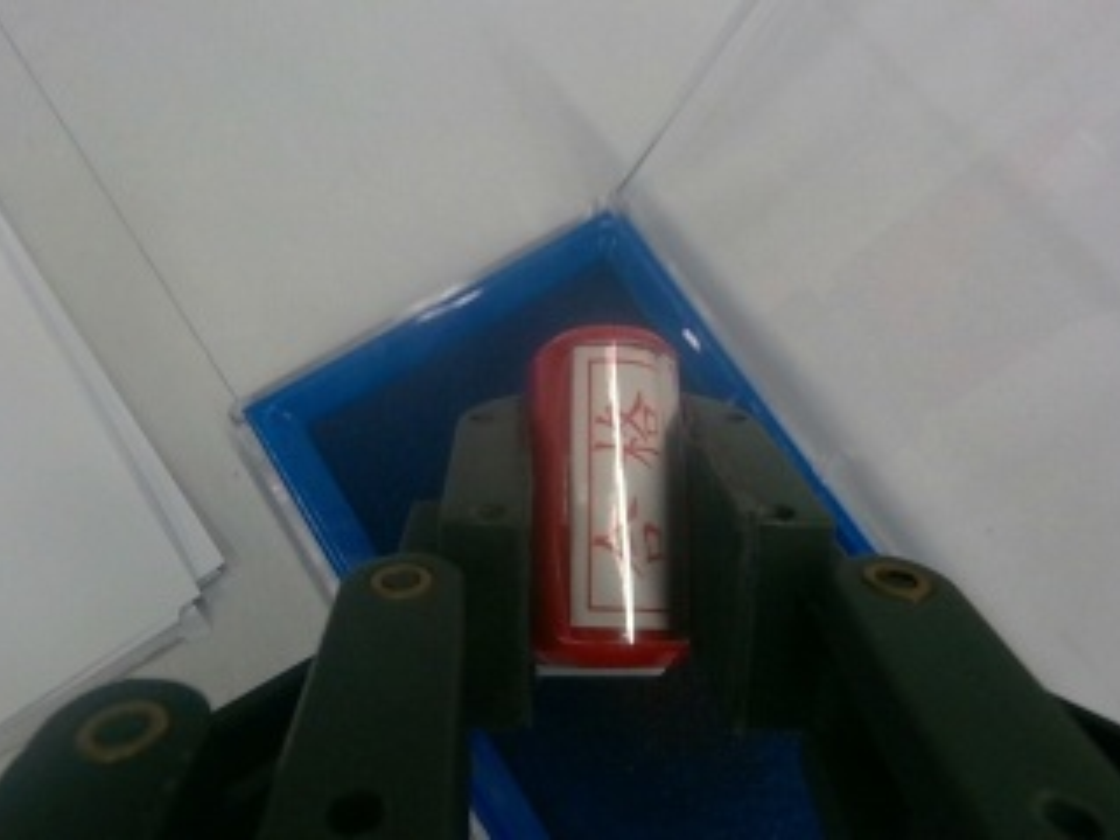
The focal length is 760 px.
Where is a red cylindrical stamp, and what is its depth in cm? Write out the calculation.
Location: (603, 376)
Endpoints: (604, 327), (609, 666)
Span in pixels = √((609 - 604)² + (666 - 327)²) = 339 px
Physical span ≈ 4.1 cm
Distance = focal length × physical span / span in pixels = 760 × 4.1 / 339 = 9.2 cm
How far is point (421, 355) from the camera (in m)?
0.14
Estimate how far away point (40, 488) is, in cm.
14.0
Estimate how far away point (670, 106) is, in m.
0.18
